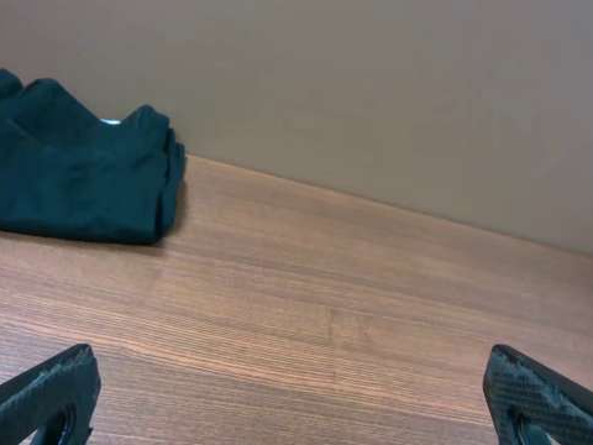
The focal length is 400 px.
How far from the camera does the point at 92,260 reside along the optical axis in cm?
35.9

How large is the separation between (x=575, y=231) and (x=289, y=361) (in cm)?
60.1

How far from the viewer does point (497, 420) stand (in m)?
0.09

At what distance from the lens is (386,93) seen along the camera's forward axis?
55.6 centimetres

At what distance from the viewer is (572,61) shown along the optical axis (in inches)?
20.80

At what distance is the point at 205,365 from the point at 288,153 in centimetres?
38.0

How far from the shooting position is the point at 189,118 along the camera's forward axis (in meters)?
0.58

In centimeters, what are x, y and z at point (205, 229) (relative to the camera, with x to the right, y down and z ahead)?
(-10.2, 0.8, 45.1)

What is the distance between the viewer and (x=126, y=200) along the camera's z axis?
0.40m

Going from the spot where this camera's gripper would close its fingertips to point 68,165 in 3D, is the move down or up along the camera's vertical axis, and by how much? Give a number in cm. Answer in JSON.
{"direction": "up", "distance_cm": 9.8}

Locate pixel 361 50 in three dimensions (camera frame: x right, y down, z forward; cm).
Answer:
(8.5, -22.7, 52.7)

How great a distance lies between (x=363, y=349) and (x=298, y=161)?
0.34 meters

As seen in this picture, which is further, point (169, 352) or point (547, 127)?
point (547, 127)

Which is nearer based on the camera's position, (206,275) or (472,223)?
(206,275)

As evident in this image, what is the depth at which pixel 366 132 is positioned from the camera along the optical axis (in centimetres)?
58.8

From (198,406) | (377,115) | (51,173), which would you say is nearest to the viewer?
(198,406)

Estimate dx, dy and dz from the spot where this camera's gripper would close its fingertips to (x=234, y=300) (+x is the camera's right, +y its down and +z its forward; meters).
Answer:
(-0.055, 0.037, 0.268)

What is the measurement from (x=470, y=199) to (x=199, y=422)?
544 mm

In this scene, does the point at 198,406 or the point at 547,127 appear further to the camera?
the point at 547,127

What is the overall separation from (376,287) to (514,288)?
0.22 meters

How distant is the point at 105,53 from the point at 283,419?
0.51 meters

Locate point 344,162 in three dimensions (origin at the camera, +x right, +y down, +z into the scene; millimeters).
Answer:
(73, -92, 615)

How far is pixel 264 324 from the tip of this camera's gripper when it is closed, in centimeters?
26.1

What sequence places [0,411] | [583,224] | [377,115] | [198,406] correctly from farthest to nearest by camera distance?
1. [583,224]
2. [377,115]
3. [198,406]
4. [0,411]

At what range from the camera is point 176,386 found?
0.902 ft

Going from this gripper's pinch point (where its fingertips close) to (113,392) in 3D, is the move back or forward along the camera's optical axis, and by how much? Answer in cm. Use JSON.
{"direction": "forward", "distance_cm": 16.4}

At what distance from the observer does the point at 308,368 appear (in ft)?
1.05
